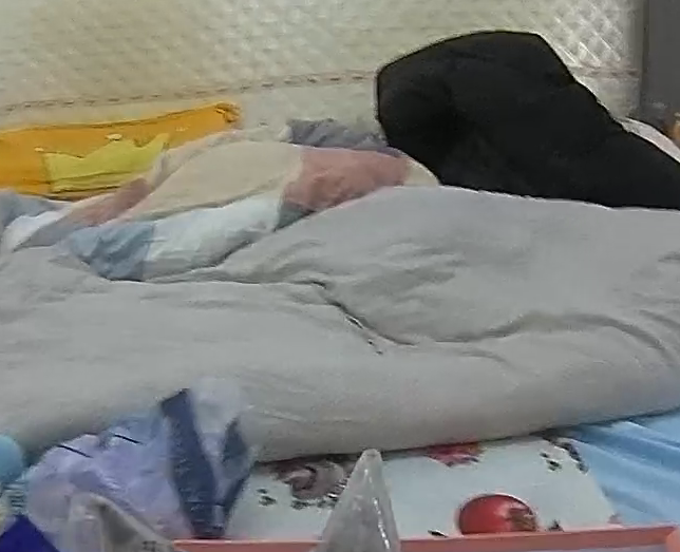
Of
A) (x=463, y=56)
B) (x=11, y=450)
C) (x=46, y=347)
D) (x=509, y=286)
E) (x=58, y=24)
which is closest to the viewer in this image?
(x=11, y=450)

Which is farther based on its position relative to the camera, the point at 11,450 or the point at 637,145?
the point at 637,145

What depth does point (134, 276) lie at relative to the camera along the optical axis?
42.21 inches

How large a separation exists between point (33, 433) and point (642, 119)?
6.178ft

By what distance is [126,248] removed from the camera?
3.573 ft

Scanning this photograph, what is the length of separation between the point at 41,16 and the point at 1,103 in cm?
25.9

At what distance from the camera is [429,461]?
26.90 inches

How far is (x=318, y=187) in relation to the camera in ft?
3.66

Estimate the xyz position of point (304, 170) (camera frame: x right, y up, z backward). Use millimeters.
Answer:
(-51, 159, -1168)

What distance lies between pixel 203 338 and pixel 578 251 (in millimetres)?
449

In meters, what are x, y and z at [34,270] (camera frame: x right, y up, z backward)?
(-0.399, 0.015, -0.977)

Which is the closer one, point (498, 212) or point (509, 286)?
point (509, 286)

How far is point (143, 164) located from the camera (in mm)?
1634

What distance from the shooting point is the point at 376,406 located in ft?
2.27

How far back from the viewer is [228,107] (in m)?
1.93

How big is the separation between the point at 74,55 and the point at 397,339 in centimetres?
144.0

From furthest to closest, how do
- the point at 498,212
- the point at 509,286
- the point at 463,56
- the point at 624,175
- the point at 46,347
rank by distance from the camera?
the point at 463,56 > the point at 624,175 > the point at 498,212 > the point at 509,286 > the point at 46,347

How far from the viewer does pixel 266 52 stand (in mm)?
1922

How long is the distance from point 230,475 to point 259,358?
213 mm

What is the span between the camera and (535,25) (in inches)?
76.04

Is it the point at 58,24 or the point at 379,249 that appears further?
the point at 58,24

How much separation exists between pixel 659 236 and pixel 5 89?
168.5cm

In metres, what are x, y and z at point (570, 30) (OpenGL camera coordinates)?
(0.608, 0.658, -1.938)
